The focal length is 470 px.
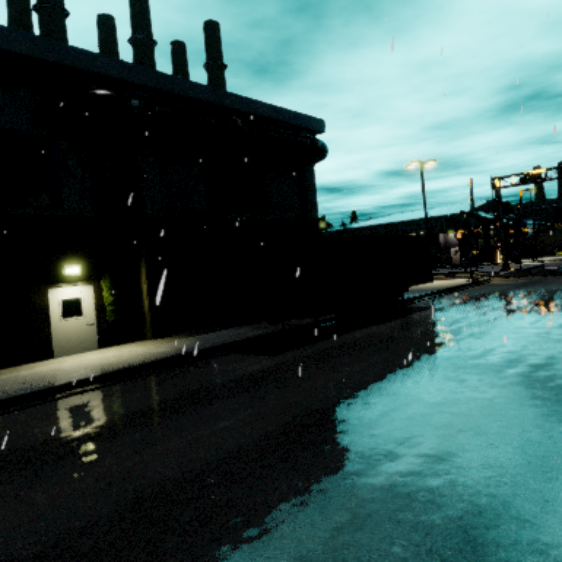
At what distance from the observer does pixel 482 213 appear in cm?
6766

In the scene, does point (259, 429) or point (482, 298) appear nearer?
point (259, 429)

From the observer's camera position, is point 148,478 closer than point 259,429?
Yes

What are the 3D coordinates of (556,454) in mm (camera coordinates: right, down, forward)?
(3557, 2228, 5655)

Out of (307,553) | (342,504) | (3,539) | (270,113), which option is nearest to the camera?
(307,553)

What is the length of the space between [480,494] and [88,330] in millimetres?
15962

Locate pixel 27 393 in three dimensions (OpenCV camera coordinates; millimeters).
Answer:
(-5840, 2614, 12182)

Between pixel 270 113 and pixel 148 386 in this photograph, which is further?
pixel 270 113

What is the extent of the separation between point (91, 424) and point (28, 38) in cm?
1295

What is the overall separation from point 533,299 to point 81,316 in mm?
19211

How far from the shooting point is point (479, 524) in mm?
4523

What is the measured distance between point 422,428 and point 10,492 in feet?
19.2

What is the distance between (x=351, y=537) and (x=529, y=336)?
1053 cm

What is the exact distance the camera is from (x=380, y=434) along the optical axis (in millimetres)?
7202

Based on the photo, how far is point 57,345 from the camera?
17490 millimetres

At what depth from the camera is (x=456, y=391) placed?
8.73 metres

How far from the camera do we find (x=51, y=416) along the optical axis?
10.8m

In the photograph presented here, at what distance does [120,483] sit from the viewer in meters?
6.84

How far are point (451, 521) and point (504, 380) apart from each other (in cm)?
523

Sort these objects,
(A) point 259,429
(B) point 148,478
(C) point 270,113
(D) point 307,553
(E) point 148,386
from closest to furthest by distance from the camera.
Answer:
1. (D) point 307,553
2. (B) point 148,478
3. (A) point 259,429
4. (E) point 148,386
5. (C) point 270,113

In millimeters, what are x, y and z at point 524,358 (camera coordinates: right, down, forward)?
(5852, 1848, 10512)

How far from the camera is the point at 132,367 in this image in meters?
14.0

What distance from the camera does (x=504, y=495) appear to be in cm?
495
